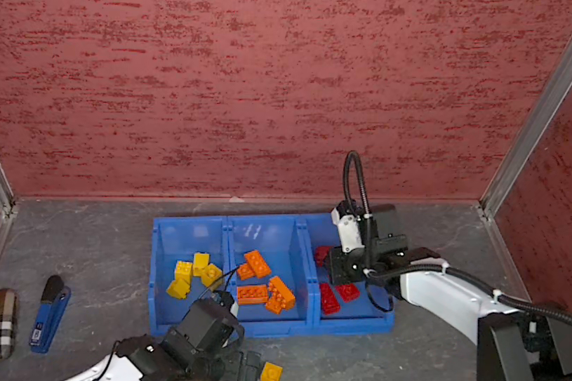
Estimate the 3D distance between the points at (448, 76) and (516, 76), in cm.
13.7
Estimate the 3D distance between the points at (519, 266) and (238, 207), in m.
0.671
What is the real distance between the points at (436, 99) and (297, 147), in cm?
30.0
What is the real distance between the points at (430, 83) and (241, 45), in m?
0.390
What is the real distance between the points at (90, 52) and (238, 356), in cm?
64.0
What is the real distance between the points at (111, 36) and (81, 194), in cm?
44.6
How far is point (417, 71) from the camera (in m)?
0.995
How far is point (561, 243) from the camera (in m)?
1.022
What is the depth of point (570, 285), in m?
0.992
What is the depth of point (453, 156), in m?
1.163
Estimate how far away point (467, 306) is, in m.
0.595
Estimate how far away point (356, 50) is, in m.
0.957
